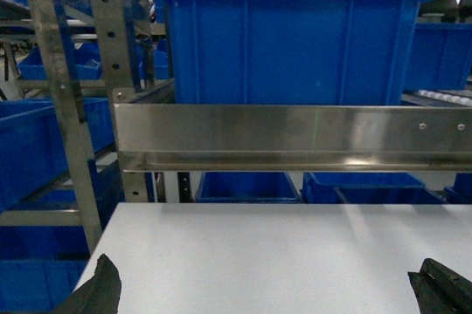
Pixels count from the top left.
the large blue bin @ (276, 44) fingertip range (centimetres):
44.1
